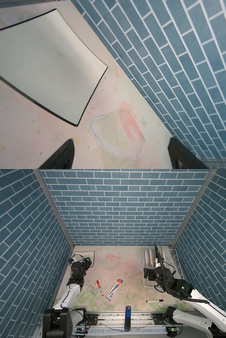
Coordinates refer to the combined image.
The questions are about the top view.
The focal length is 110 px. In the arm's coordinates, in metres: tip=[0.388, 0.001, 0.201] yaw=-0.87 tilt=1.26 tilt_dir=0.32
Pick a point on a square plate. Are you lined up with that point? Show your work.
Square plate: at (35, 60)
Where the gripper would land if it went straight down: (38, 155)
Error right in the image: about -0.069 m
Error up in the image: about 0.165 m
Image right, in the arm's axes = (cos(yaw), sin(yaw)) = (cos(-0.87), sin(-0.87)) = (0.645, -0.764)
Image up, in the arm's axes = (-sin(yaw), cos(yaw)) = (0.764, 0.645)
Move = error right * image right + error up * image up = -0.069 * (0.645, -0.764) + 0.165 * (0.764, 0.645) = (0.082, 0.159) m
Goal = tip + move = (0.388, 0.001) + (0.082, 0.159) = (0.470, 0.160) m
Length of the move = sqrt(0.082^2 + 0.159^2) = 0.179 m
Lined up (within 0.02 m)? 0.179 >= 0.02, so no
